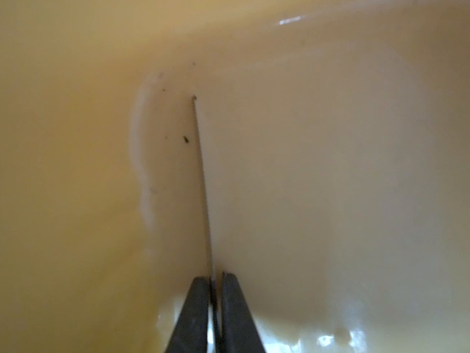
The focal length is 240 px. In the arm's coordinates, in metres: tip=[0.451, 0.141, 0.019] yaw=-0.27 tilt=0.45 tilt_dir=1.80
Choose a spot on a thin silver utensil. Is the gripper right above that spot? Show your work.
Thin silver utensil: at (203, 183)
Spot straight below the gripper: (209, 288)
Offset right in the picture ≈ -0.001 m
Offset up in the picture ≈ 0.039 m
Picture right, in the arm's axes = (cos(yaw), sin(yaw)) = (cos(-0.27), sin(-0.27)) = (0.964, -0.267)
Picture up, in the arm's axes = (-sin(yaw), cos(yaw)) = (0.267, 0.964)
Move = offset right × picture right + offset up × picture up = -0.001 × (0.964, -0.267) + 0.039 × (0.267, 0.964) = (0.009, 0.038) m
Goal = tip + move = (0.451, 0.141) + (0.009, 0.038) = (0.460, 0.179) m
Length of the move = √(0.009² + 0.038²) = 0.039 m
Lined up (within 0.02 m)? 0.039 ≥ 0.02, so no
